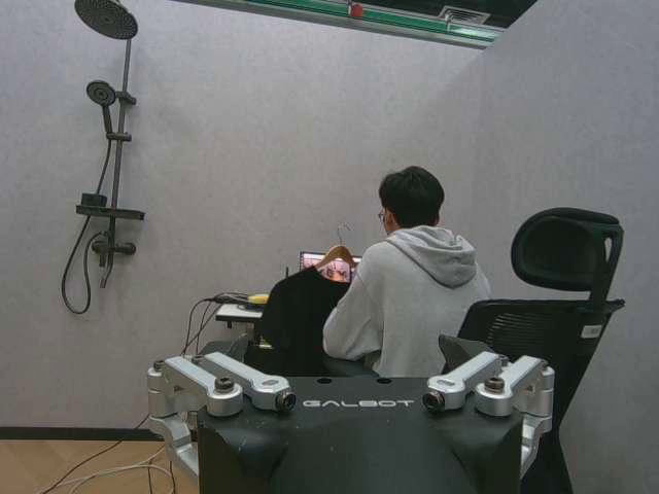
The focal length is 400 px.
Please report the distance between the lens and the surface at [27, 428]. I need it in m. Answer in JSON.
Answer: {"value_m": 1.916}
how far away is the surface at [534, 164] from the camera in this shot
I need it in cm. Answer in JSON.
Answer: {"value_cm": 168.1}
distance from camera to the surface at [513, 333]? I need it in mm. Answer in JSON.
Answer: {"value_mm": 794}
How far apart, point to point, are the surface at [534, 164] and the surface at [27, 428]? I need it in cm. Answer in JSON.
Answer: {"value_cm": 262.0}
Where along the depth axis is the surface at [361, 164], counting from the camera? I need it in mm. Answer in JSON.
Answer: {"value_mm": 2110}
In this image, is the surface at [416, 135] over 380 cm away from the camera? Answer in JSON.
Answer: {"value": false}
